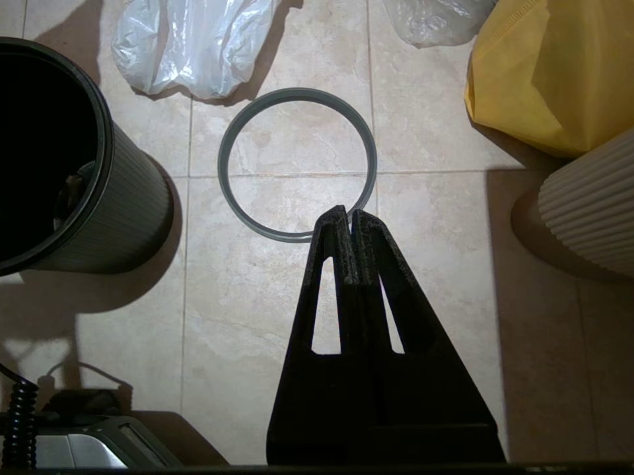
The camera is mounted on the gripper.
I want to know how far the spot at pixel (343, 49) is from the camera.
Roughly 724 mm.
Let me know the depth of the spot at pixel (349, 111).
Close to 702 mm.
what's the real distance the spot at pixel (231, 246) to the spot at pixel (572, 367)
The distance is about 552 mm.
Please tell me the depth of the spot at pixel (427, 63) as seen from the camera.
The camera is 716 mm from the spot at pixel (427, 63).
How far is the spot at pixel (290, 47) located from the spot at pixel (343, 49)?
I get 92 mm.
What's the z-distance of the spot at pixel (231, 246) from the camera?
The spot at pixel (231, 246) sits about 677 mm away.
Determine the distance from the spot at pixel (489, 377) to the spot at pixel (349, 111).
Roughly 471 mm.
